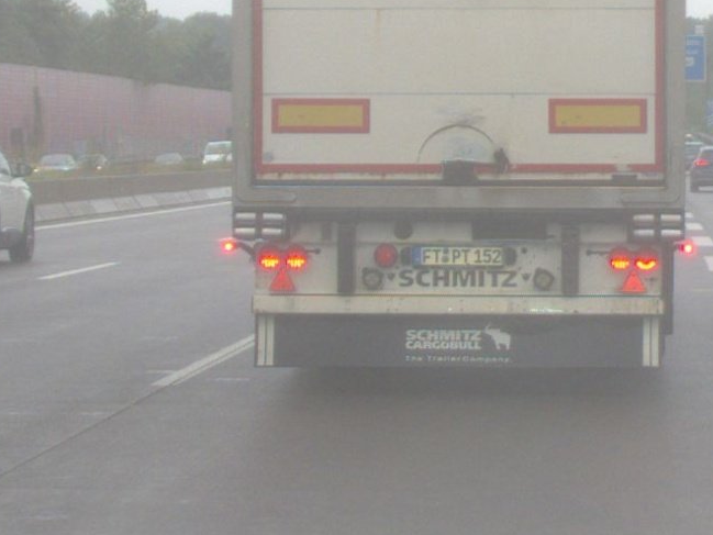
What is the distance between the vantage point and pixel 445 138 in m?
20.6

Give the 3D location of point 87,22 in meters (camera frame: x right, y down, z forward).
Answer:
(-1.46, -1.33, 20.56)

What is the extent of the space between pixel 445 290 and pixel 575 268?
0.72 metres

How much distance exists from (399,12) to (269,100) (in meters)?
0.86

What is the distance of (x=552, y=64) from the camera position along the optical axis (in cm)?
2047

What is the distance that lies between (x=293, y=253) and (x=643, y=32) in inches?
88.4

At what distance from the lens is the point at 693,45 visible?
802 inches

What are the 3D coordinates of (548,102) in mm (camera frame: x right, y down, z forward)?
(1049, -891, 20498)

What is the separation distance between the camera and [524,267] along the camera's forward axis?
20479 millimetres

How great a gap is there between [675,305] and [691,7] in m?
1.62

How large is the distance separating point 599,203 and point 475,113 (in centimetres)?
84

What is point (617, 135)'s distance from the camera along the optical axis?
20413 mm

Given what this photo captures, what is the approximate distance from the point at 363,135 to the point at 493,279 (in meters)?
1.06

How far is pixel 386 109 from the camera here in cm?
2056

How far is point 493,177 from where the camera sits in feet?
66.7

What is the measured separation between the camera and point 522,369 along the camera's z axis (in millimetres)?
20519

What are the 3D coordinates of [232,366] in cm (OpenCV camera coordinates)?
(-80, 63, 2424)

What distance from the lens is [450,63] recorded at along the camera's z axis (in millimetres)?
20508
